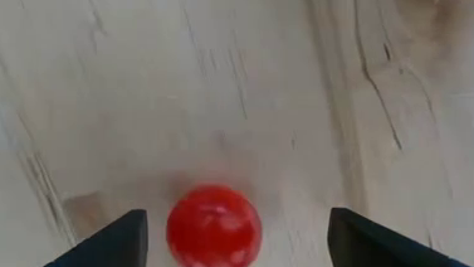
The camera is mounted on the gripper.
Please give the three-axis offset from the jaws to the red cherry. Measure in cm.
Left by 0.9 centimeters / up by 0.3 centimeters / back by 0.4 centimeters.
